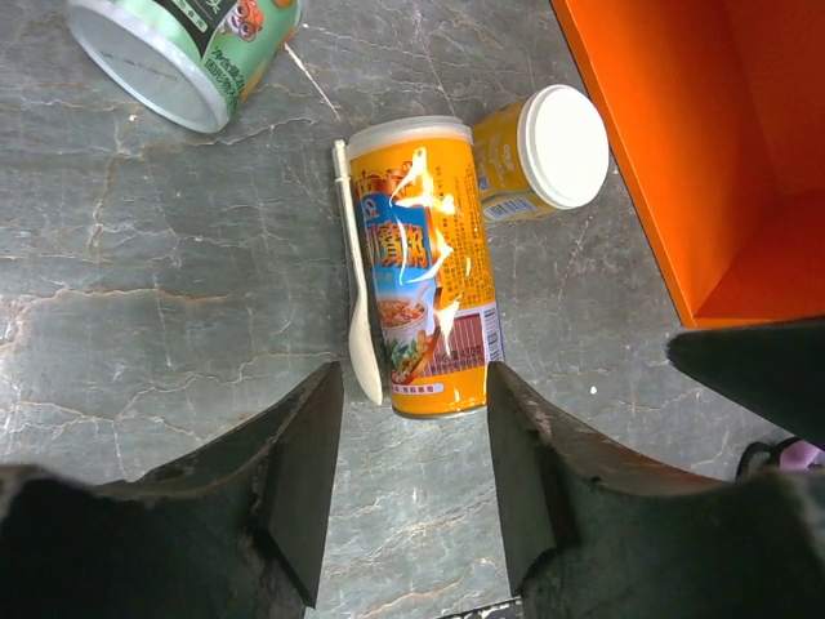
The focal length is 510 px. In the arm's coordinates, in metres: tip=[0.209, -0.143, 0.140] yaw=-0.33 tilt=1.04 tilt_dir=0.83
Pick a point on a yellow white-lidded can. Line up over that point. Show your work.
Yellow white-lidded can: pixel (539, 151)
Spot straight below the gripper: (272, 354)
Gap right in the picture ~ 0.113 m
Gap up in the picture ~ 0.103 m
Picture right, in the arm's axes = (cos(yaw), sin(yaw)) = (cos(-0.33), sin(-0.33)) = (0.946, -0.324)
Picture up, in the arm's axes = (-sin(yaw), cos(yaw)) = (0.324, 0.946)
Move = gap right * picture right + gap up * picture up = 0.113 * (0.946, -0.324) + 0.103 * (0.324, 0.946) = (0.140, 0.061) m
Goal = tip + move = (0.209, -0.143) + (0.140, 0.061) = (0.349, -0.082) m
Distance to move = sqrt(0.140**2 + 0.061**2) = 0.153 m
Lined up to begin with (within 0.02 m)? 0.153 >= 0.02, so no
